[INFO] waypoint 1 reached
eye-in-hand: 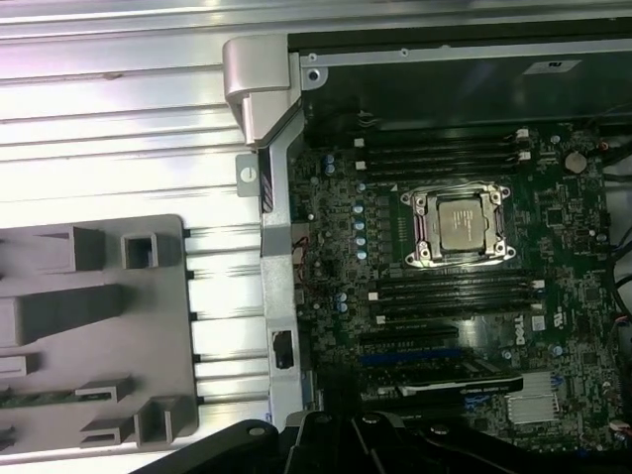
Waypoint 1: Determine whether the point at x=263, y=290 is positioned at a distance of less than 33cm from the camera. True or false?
True.
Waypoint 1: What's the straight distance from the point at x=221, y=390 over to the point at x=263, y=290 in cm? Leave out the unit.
21.0
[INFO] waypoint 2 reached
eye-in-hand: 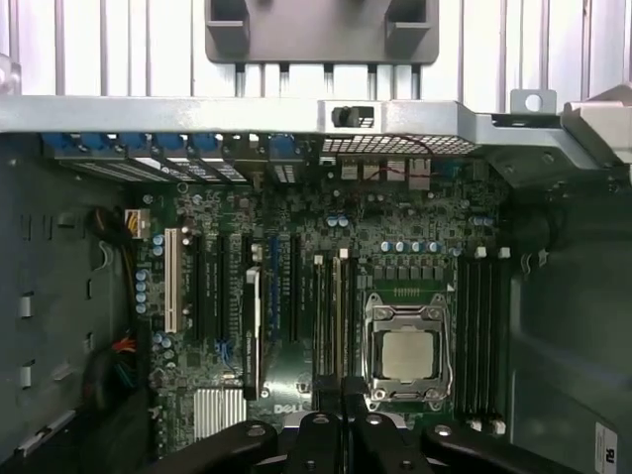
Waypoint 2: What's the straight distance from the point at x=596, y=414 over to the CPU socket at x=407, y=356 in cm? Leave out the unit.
13.3
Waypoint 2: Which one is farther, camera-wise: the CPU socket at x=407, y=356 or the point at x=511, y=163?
CPU socket at x=407, y=356
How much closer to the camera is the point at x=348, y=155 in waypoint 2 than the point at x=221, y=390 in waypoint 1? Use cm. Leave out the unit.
6.5
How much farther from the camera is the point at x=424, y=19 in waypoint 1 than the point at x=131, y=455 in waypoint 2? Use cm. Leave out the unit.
10.8
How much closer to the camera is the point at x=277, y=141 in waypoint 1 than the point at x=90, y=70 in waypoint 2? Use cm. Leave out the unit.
12.3
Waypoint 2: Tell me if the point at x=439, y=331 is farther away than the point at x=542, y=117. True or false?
True.
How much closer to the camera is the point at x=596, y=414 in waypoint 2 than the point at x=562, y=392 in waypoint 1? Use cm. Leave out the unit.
11.9
